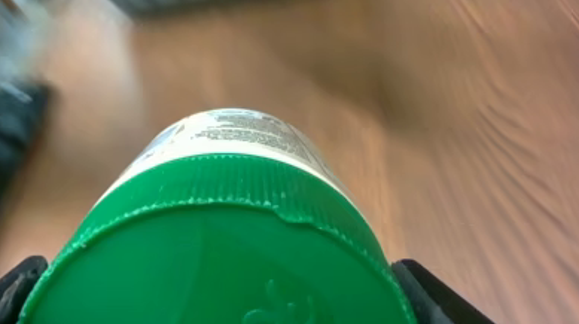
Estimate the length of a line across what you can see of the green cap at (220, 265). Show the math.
Actual size ≈ 5.0 cm
Endpoints: (52, 265), (387, 265)
Size in pixels = 387 - 52 = 335 px
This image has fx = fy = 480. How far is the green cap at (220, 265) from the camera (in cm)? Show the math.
Distance from the camera = focal length · actual size / size in pixels = 480 · 5.0 / 335 = 7.2 cm
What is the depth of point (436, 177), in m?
0.415
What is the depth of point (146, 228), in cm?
7.1
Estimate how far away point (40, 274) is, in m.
0.083
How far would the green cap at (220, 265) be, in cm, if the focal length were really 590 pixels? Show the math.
Distance from the camera = focal length · actual size / size in pixels = 590 · 5.0 / 335 = 8.8 cm
